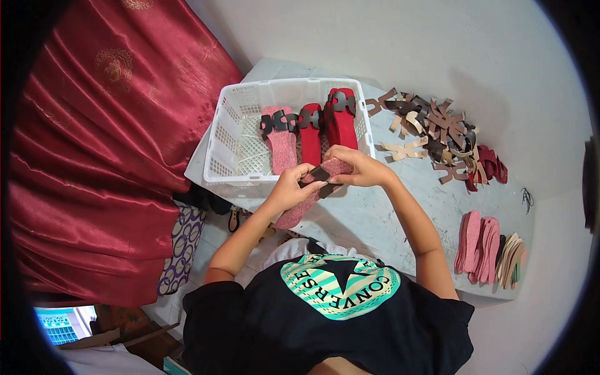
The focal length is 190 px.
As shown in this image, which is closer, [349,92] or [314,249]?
[314,249]

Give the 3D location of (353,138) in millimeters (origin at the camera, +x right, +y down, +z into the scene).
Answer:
(139, -135, 531)

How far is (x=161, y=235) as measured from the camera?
68.0 centimetres

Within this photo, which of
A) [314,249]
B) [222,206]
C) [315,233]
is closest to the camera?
[314,249]

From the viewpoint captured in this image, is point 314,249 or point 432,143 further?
point 432,143

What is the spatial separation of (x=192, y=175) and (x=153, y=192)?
0.405 meters

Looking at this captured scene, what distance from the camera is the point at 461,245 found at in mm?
545

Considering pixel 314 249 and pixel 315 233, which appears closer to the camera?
pixel 314 249

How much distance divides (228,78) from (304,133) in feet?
1.788

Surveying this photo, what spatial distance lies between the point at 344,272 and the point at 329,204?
0.352m

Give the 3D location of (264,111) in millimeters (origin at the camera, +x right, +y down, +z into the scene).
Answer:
(-137, -252, 615)

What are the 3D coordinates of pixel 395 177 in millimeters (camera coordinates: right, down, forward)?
(167, -15, 326)

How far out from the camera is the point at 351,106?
550mm

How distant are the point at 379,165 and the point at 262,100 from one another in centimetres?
50.4

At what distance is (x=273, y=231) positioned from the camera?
131.4cm

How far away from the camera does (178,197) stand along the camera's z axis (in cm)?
107.3

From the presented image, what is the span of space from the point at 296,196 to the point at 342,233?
319 millimetres

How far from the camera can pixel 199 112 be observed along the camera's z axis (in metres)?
0.723

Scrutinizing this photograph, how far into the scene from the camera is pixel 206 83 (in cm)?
70.5

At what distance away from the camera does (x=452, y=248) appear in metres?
0.558

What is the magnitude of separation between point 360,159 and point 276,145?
365 millimetres

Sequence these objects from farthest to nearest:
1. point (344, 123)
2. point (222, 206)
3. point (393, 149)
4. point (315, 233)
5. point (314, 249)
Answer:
1. point (222, 206)
2. point (393, 149)
3. point (315, 233)
4. point (344, 123)
5. point (314, 249)

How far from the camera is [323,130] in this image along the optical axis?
0.649 metres
